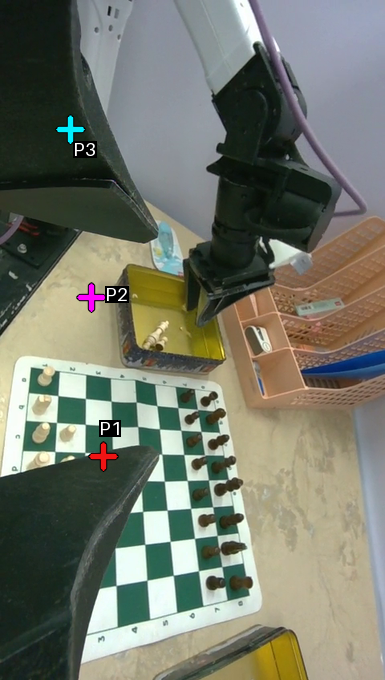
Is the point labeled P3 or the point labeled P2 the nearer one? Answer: the point labeled P3
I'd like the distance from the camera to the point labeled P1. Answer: ~135 millimeters
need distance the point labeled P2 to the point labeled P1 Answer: ~475 millimeters
